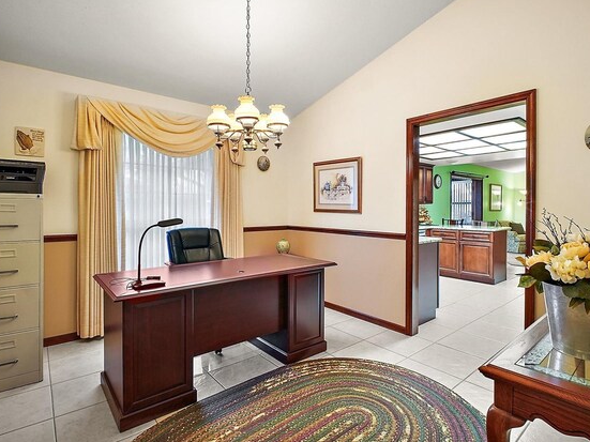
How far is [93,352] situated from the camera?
10.1 ft

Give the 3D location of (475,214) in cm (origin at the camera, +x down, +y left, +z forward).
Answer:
(-19, -536, 963)

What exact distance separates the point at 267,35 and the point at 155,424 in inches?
121

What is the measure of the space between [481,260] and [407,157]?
126 inches

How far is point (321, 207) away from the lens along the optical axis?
4.35 m

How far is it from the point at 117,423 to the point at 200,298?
2.76ft

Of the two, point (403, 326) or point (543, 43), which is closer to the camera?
point (543, 43)

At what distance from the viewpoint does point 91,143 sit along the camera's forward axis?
3.21 m

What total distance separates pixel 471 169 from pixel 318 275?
8465 mm

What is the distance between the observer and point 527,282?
116cm

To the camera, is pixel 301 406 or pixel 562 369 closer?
pixel 562 369

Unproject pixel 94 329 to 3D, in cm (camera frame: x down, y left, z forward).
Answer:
(104, 192, 332)

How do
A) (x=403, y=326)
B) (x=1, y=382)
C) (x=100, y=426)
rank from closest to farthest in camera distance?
(x=100, y=426) → (x=1, y=382) → (x=403, y=326)

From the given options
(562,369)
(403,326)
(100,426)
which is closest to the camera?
(562,369)

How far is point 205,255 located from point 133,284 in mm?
1151

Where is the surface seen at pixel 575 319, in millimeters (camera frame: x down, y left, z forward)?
(332, -946, 1086)

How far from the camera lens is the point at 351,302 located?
3.96m

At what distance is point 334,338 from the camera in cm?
327

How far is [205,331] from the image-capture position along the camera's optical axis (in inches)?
95.5

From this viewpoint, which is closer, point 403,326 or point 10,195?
point 10,195

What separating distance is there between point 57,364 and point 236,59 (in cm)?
311

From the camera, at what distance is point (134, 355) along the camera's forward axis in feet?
6.67

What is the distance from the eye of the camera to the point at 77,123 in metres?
3.20
